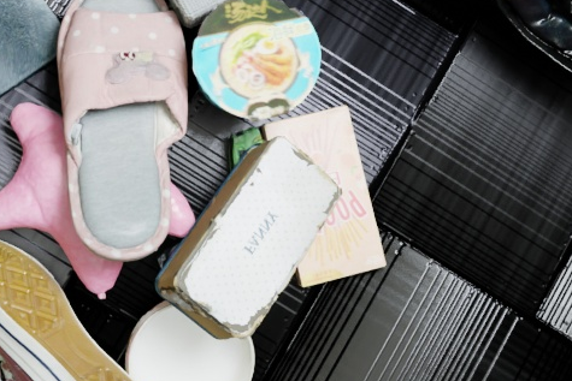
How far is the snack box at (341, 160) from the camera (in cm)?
104.2
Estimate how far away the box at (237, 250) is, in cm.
95.1
